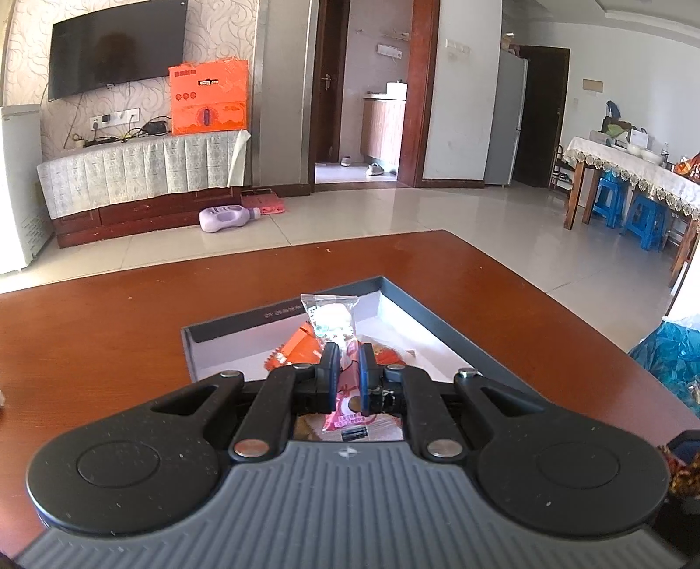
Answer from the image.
Depth-wise, the point at 476,120 or the point at 387,175: which comes first?

the point at 476,120

Find the difference in distance from the camera, the point at 389,34 versus the point at 378,255.

2.71 metres

Less than 2.2 metres from the camera: is that where the point at 75,274 is? Yes or no?

yes

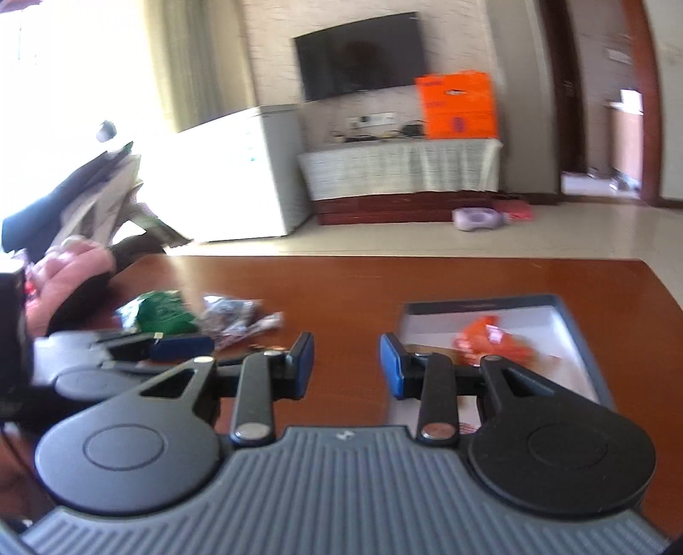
Depth-wise, the point at 176,247 or the point at 358,167: which comes first?

the point at 176,247

Less than 0.2 metres from the camera: is that where the point at 163,328 is? Yes or no?

no

